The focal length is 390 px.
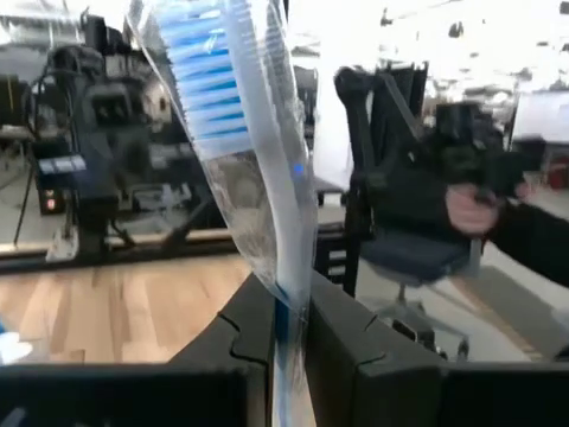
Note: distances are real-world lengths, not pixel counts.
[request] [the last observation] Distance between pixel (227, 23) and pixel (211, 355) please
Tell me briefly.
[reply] Straight line: 2.3 in.
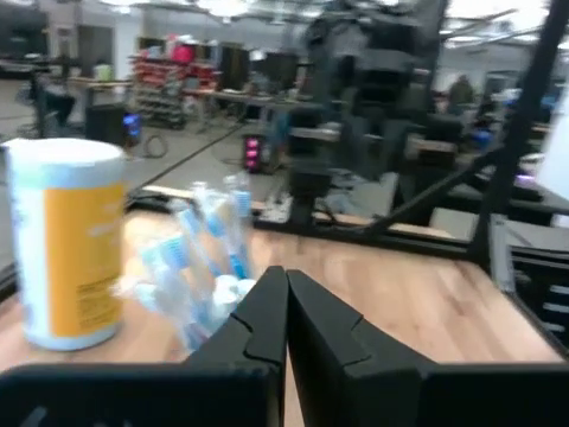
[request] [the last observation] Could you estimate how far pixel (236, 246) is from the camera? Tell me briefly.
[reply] About 16.2 in.
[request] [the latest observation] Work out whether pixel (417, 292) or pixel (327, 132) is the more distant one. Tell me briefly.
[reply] Probably pixel (417, 292).
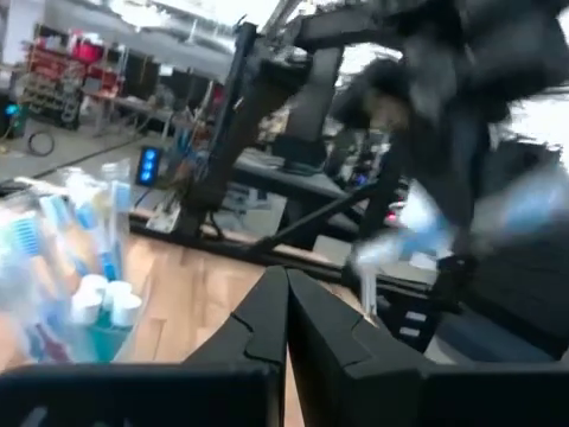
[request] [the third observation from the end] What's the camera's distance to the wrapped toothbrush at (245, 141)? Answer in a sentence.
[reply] Its depth is about 3.0 in.
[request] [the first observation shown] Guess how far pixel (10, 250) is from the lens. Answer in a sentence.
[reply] The camera is 27.3 in from pixel (10, 250).
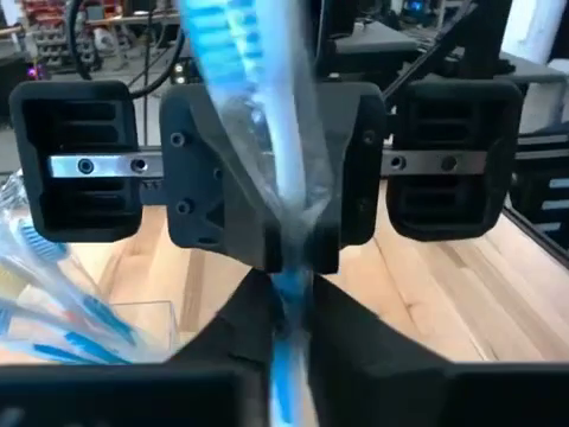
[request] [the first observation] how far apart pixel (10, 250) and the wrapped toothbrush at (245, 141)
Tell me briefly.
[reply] Around 32.1 in, point to point.
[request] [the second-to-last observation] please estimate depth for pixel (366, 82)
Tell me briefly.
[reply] Maybe 10.1 in.
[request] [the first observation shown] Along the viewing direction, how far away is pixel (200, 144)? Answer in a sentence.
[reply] It's about 3.0 in away.
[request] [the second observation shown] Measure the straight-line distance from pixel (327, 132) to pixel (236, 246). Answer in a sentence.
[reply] It comes to 6.4 in.
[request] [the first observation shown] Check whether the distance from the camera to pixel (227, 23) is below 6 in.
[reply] yes
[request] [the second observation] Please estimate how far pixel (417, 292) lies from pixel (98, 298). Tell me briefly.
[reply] Approximately 19.0 in.
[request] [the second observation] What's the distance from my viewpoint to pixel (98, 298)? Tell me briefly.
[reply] Approximately 15.8 in.
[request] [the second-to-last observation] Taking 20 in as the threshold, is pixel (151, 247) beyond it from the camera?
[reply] yes
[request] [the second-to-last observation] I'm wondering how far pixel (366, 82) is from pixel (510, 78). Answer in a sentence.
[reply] I'd say 3.5 in.
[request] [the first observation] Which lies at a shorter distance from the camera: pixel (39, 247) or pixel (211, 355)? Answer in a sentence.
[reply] It looks like pixel (211, 355) is nearer.
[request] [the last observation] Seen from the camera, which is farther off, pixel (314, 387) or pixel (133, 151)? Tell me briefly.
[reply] Pixel (133, 151).
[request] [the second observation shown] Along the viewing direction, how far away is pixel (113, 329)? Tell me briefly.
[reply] 16.9 in from the camera.
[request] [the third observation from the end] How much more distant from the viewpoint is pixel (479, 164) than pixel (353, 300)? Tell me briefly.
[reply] Estimated 6.3 in.
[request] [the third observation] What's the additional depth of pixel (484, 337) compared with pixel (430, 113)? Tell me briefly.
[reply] Roughly 53.2 in.
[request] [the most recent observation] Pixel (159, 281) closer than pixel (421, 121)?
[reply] no
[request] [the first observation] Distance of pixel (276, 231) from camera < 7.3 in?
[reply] yes
